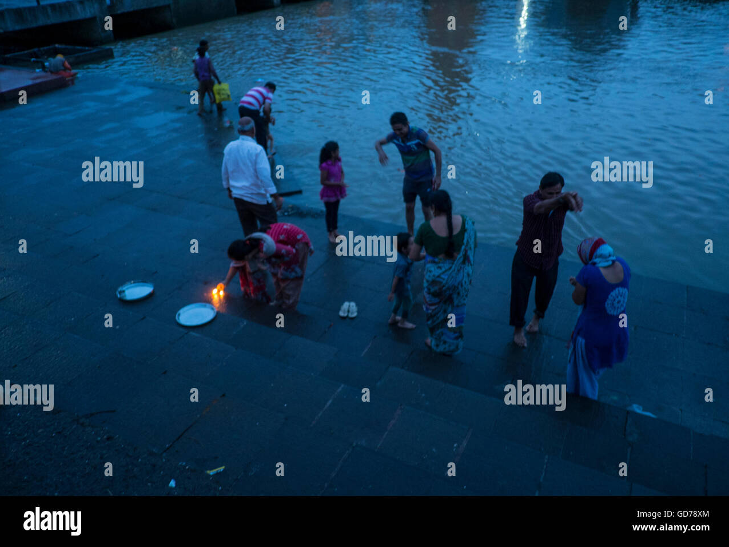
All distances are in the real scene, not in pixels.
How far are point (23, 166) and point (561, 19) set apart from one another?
26.5 m

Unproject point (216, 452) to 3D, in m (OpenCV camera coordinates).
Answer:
(-0.94, 1.15, 3.23)

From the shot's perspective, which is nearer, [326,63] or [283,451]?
[283,451]

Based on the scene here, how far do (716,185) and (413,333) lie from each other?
8.32m

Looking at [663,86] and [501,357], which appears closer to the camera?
[501,357]

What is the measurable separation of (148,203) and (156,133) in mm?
3890

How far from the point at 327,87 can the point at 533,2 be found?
878 inches

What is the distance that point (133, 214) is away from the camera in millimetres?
7616

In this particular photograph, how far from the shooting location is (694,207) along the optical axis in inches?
368

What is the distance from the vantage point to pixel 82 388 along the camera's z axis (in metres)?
3.80

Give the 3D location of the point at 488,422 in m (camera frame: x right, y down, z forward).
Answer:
(0.96, 1.15, 3.91)

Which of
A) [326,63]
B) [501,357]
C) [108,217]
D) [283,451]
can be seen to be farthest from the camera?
[326,63]

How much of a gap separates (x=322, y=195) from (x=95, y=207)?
145 inches

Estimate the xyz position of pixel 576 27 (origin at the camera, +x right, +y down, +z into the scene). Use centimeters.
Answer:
(1031, -1199, 2455)

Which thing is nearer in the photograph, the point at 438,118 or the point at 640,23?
the point at 438,118

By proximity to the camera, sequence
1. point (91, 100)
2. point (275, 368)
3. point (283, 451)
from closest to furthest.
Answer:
point (283, 451) < point (275, 368) < point (91, 100)

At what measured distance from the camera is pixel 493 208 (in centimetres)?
940

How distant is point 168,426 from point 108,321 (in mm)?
1852

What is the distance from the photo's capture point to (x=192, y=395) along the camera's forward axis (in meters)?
3.71

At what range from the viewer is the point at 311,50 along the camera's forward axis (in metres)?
21.3

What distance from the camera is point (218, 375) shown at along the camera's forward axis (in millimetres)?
4044

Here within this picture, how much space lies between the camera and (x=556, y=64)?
18237mm

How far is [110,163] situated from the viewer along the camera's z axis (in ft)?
30.7
